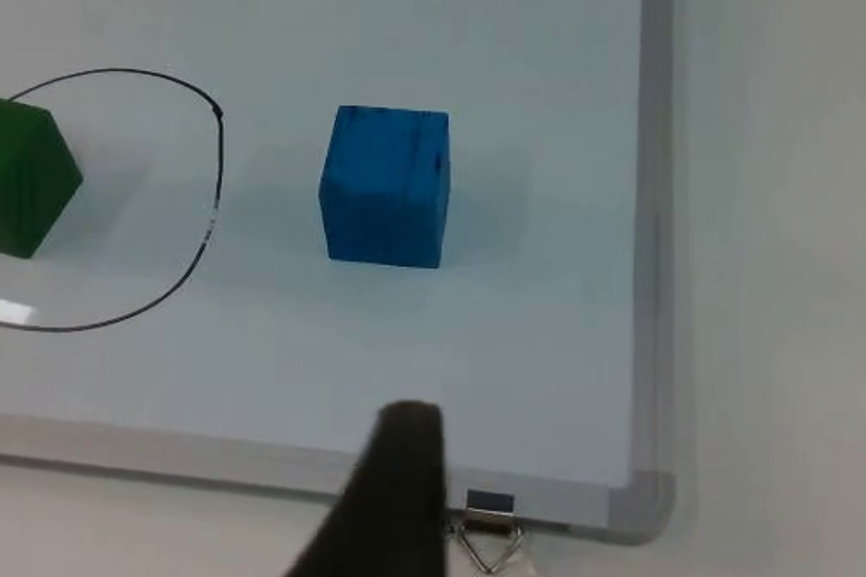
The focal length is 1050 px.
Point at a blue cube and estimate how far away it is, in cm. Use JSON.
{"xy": [385, 174], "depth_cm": 43.8}
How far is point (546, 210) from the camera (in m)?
0.49
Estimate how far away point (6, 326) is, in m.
0.46
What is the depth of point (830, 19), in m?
0.58
